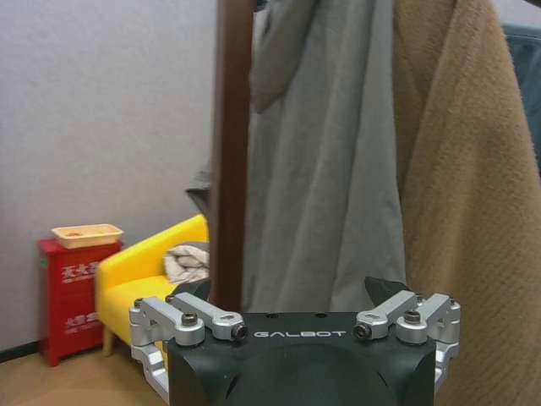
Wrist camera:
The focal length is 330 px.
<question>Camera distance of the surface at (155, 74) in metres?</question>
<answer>1.63 meters.</answer>
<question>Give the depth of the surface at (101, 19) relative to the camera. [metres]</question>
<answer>1.43 meters.</answer>
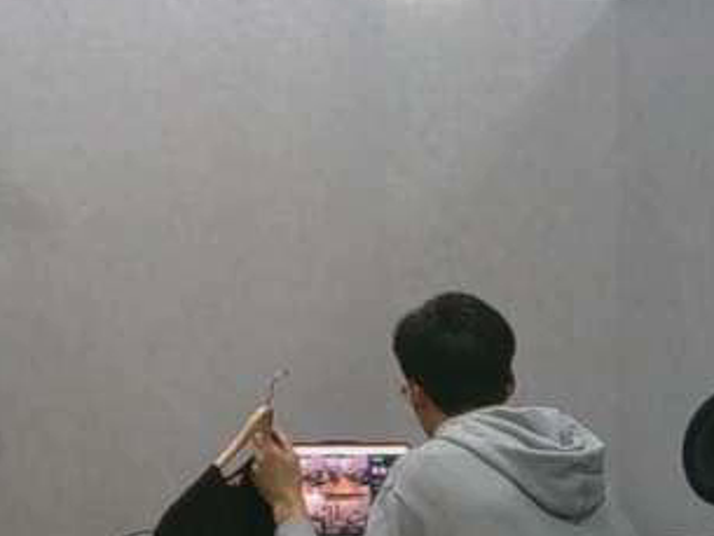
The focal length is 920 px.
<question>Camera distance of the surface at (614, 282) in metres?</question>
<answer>2.49 meters.</answer>
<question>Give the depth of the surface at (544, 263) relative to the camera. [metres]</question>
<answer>2.47 meters.</answer>
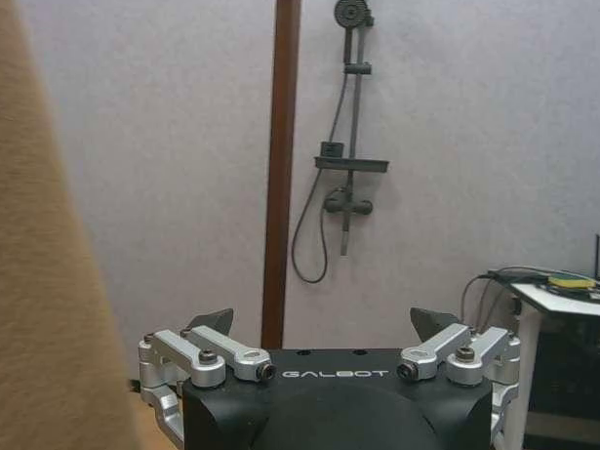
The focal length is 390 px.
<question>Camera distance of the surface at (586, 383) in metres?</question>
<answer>1.30 meters.</answer>
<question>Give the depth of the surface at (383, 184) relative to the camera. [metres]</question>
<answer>1.53 meters.</answer>
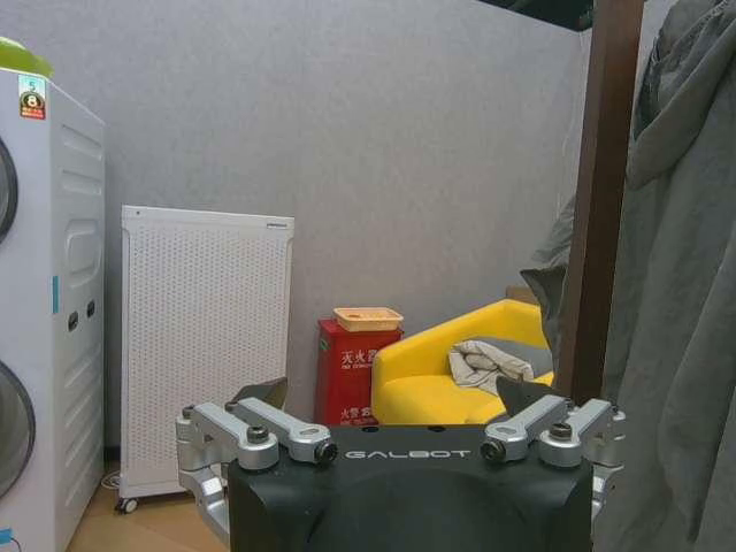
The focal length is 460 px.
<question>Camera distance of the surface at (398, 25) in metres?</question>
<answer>1.87 meters.</answer>
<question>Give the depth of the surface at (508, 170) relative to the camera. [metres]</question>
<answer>2.16 meters.</answer>
